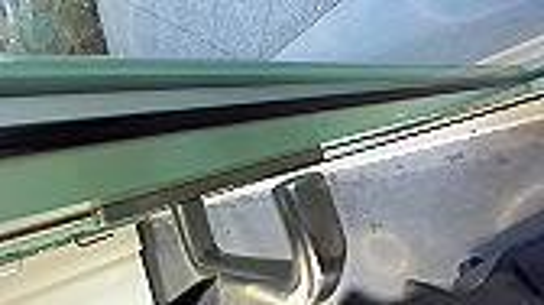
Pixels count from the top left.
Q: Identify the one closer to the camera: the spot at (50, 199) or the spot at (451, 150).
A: The spot at (50, 199)
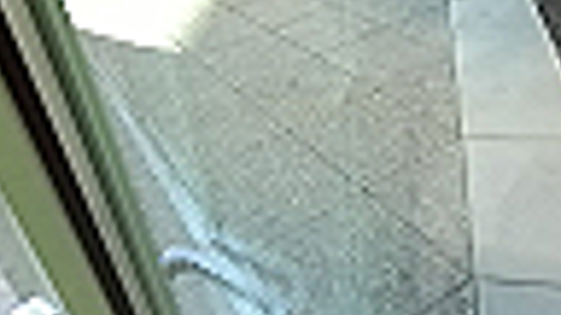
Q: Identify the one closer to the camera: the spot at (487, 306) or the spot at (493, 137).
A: The spot at (487, 306)
